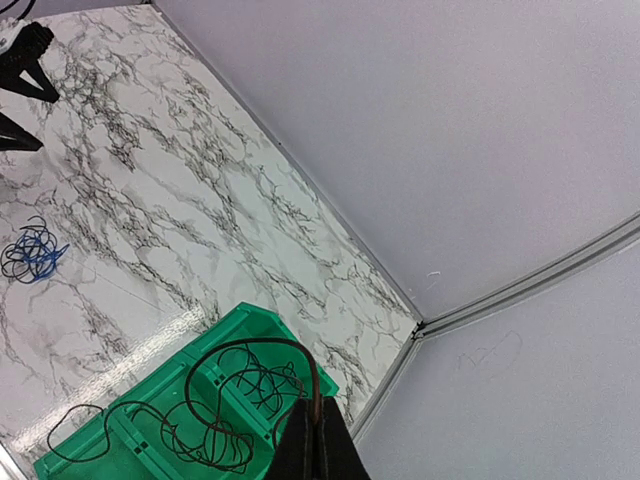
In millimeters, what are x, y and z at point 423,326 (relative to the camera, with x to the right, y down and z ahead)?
(255, 204, 741)

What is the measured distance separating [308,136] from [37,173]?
20.88 inches

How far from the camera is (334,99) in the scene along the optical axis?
643 mm

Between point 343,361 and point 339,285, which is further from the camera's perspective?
point 339,285

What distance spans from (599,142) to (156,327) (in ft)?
2.353

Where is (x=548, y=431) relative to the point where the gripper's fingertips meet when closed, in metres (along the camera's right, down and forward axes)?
(0.264, 0.166, 0.187)

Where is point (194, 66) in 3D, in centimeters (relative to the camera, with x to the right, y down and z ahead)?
(-28.2, -41.0, 72.8)

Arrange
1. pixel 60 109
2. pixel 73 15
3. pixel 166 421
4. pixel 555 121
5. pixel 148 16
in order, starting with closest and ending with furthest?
pixel 166 421 < pixel 555 121 < pixel 60 109 < pixel 73 15 < pixel 148 16

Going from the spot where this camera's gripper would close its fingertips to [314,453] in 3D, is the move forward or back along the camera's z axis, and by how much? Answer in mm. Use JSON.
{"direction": "back", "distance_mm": 19}

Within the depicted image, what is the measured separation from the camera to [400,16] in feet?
1.629

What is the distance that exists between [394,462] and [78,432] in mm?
425

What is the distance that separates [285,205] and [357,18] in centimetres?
38.5

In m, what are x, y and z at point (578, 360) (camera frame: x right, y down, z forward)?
(0.340, 0.157, 0.329)

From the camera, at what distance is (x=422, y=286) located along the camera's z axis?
716 millimetres

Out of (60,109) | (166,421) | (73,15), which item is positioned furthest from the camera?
(73,15)

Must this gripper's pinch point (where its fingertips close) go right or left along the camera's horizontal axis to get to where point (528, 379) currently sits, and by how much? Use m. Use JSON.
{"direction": "right", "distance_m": 0.295}

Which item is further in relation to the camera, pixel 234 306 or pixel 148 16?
pixel 148 16

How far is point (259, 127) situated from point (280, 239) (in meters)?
0.282

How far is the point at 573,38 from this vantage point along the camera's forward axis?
1.163 ft

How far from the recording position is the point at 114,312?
0.401m

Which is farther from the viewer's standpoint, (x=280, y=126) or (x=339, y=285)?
(x=280, y=126)

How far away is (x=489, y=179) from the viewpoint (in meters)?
0.539

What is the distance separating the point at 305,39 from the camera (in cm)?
61.4

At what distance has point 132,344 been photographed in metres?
0.394

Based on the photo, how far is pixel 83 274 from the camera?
15.63 inches

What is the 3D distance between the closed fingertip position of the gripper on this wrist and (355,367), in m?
0.514

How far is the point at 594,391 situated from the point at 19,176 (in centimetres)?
82.0
